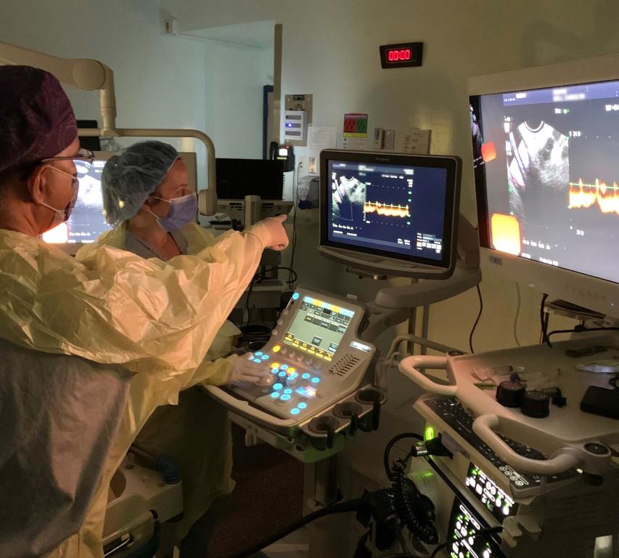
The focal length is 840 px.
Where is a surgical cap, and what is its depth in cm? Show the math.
Pixel: (134, 178)
Edges: (105, 218), (162, 142)
Size in the image = √((162 - 105)² + (218 - 142)²) = 95 px
Physical size ≈ 29.2 cm
Depth = focal length × physical size / size in the image = 840 × 29.2 / 95 = 258.2 cm
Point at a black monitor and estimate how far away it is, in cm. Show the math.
Pixel: (390, 212)
Edges: (321, 190), (456, 232)
Size in the image = √((456 - 321)² + (232 - 190)²) = 141 px
Physical size ≈ 42.2 cm
Depth = focal length × physical size / size in the image = 840 × 42.2 / 141 = 251.4 cm
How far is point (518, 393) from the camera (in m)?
1.91
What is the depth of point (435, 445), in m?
2.12
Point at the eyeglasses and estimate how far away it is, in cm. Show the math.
Pixel: (78, 157)
Edges: (38, 161), (93, 155)
Size in the image = √((93 - 38)² + (161 - 155)²) = 55 px
Physical size ≈ 13.6 cm
Depth = focal length × physical size / size in the image = 840 × 13.6 / 55 = 207.7 cm
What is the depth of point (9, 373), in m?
1.82
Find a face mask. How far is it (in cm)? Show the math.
Pixel: (69, 208)
Edges: (52, 228), (72, 174)
Size in the image = √((72 - 52)² + (228 - 174)²) = 58 px
Physical size ≈ 13.5 cm
Depth = focal length × physical size / size in the image = 840 × 13.5 / 58 = 195.5 cm
